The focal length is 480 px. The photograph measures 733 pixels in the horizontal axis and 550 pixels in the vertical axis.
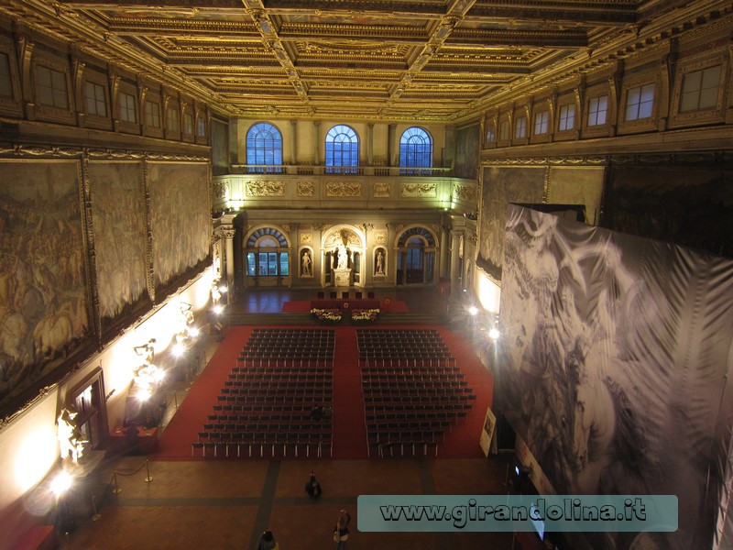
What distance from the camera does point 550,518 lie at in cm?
939

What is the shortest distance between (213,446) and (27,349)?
6.26 meters

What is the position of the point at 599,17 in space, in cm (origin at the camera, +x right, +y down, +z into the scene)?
(480, -529, 985)

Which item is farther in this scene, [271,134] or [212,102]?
[271,134]

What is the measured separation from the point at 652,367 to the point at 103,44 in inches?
534

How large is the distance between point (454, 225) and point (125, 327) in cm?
1832

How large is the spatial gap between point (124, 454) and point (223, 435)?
2.68 metres

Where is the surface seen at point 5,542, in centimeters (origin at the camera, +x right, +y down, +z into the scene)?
(-657, 486, 871)

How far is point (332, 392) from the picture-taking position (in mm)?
17312

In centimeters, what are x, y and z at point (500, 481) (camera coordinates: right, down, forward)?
(359, 552, 1279)

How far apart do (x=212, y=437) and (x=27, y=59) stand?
34.3ft

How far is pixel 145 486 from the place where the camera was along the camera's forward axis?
12.3 m

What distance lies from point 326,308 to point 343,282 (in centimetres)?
487

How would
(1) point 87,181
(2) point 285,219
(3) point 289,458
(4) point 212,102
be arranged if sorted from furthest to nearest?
(2) point 285,219
(4) point 212,102
(3) point 289,458
(1) point 87,181

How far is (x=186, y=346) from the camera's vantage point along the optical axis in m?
18.7

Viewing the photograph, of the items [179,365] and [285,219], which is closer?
[179,365]

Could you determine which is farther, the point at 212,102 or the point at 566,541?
the point at 212,102

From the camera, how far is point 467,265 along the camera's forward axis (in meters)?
25.9

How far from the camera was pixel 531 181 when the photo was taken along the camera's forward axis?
16.8 m

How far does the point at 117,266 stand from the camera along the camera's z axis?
526 inches

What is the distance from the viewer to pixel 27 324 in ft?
30.4

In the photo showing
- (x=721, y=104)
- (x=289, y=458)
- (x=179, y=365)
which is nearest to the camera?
(x=721, y=104)

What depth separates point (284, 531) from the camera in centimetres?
1080
